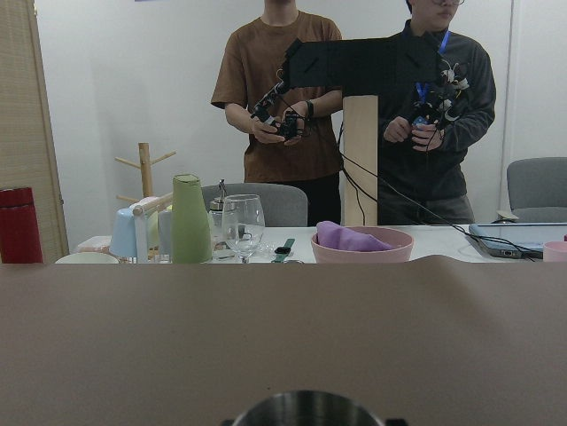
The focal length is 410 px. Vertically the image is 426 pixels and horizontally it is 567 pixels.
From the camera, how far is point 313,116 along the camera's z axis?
156.6 cm

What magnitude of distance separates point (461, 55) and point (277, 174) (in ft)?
2.570

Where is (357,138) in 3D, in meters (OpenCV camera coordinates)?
(0.209, -0.219, 1.178)

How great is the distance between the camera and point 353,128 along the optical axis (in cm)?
117.4

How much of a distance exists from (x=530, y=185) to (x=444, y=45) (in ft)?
3.219

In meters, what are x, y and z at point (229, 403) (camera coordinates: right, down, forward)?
(-0.042, 0.144, 0.317)

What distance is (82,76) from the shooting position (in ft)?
8.109

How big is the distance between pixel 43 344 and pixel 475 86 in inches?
59.28

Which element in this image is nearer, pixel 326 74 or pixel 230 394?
pixel 230 394

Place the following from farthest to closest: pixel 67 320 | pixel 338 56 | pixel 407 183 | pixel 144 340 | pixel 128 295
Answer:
pixel 407 183
pixel 338 56
pixel 128 295
pixel 67 320
pixel 144 340

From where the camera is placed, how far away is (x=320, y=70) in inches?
45.28

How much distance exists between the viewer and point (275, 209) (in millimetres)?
1370

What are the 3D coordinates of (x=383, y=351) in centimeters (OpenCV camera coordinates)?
(9.2, 12.5, 38.2)

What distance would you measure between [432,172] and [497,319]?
1.134 metres

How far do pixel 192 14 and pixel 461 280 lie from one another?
2.345 m

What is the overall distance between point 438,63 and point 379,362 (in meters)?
0.992

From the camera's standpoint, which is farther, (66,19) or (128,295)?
(66,19)

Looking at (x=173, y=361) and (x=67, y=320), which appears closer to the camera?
(x=173, y=361)

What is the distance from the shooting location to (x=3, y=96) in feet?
5.034

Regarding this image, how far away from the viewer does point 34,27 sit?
1670 millimetres

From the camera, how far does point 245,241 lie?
0.717 metres

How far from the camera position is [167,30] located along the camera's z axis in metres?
2.400

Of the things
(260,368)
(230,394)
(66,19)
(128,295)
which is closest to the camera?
(230,394)
